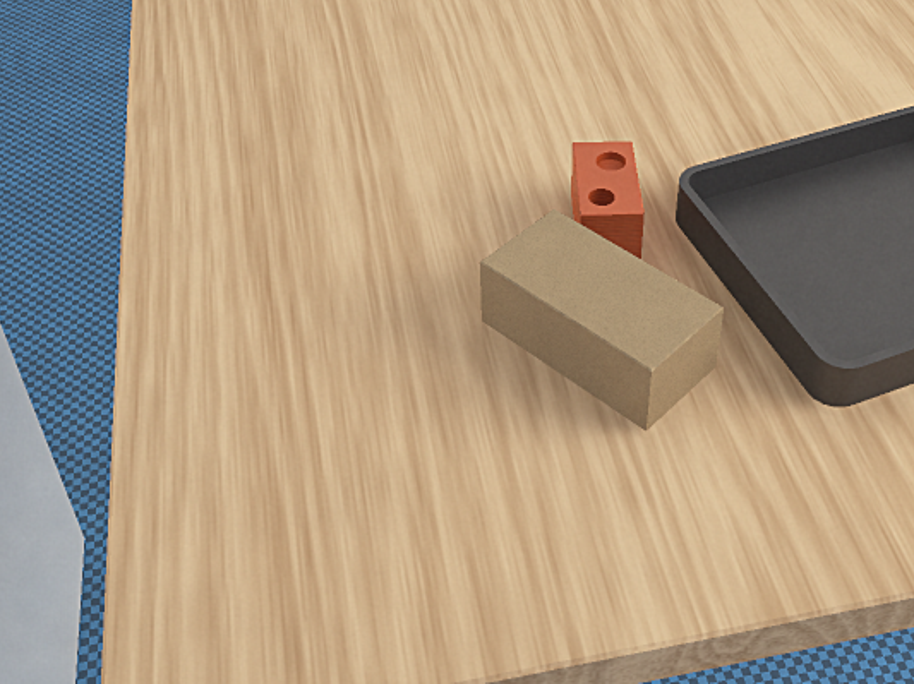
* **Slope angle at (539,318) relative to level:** 90°
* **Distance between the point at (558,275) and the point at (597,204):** 82 millimeters
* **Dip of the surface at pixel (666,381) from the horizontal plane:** 90°
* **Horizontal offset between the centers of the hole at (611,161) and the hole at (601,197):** 33 millimeters
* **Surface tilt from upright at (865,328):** 90°
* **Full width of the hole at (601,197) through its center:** 15 millimeters
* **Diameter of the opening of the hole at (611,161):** 18 millimeters
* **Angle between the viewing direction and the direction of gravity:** 44°
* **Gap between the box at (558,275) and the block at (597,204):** 10 millimeters
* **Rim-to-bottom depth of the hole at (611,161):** 5 millimeters
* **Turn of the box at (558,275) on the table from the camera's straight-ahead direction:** 43°
